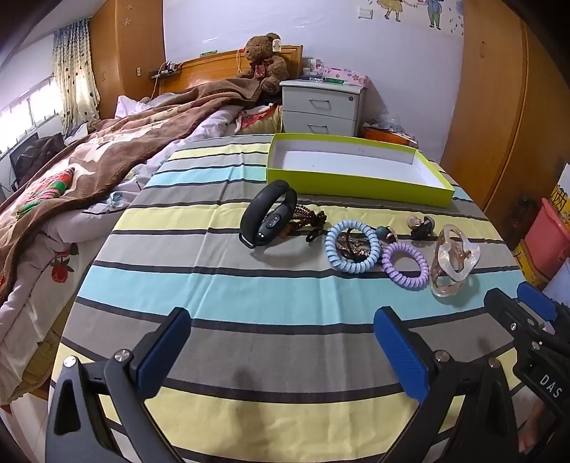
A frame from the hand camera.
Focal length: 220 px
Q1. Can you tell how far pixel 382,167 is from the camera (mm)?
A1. 337

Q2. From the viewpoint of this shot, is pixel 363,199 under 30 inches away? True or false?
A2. true

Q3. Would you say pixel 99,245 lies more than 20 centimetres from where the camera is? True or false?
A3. true

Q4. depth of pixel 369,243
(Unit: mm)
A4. 205

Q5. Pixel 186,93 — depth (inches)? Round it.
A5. 40

